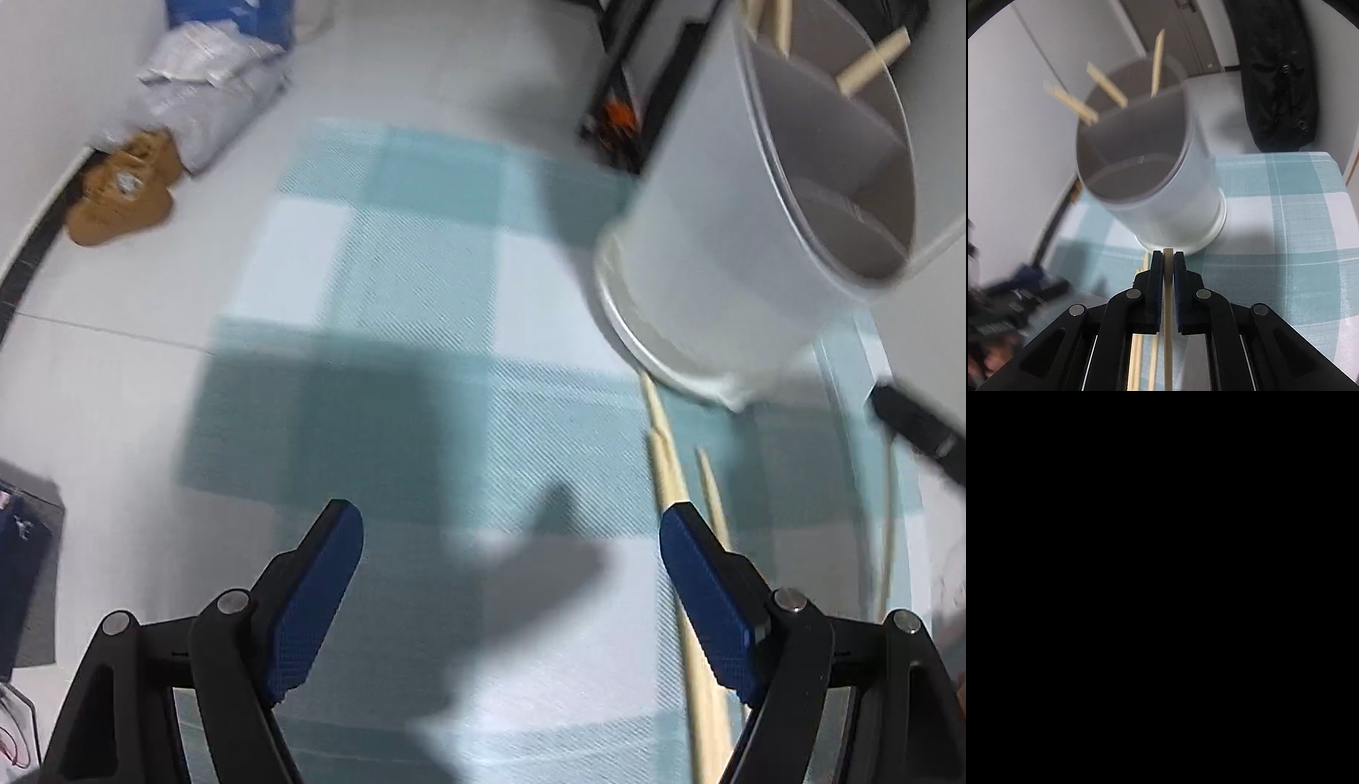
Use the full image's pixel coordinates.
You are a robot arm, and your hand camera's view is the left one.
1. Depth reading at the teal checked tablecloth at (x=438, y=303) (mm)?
192
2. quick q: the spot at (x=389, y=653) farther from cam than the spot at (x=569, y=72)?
No.
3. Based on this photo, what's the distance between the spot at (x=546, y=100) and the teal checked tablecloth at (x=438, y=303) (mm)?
1147
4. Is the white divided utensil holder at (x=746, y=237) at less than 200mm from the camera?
Yes.
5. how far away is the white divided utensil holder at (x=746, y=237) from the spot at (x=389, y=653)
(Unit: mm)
179
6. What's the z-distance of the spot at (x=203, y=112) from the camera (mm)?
639
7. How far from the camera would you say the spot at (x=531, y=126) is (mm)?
964
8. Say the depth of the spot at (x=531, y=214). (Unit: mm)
228
